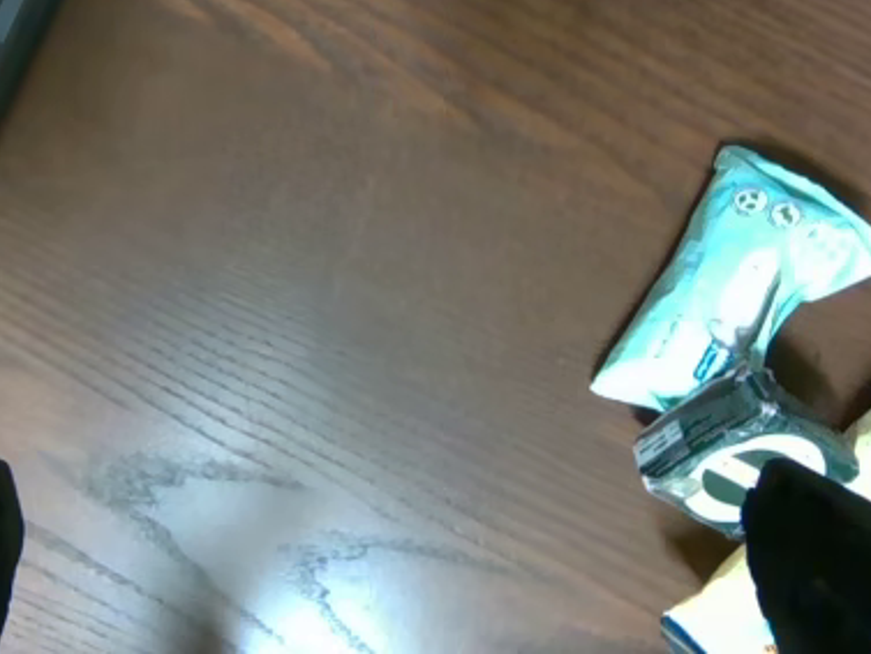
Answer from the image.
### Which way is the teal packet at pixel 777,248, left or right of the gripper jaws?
The teal packet at pixel 777,248? right.

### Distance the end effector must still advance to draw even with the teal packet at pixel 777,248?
Around 8.1 inches to go.

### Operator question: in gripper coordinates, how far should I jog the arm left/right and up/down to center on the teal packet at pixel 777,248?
It's 6.6 inches to the right and 2.7 inches down in the gripper's frame.

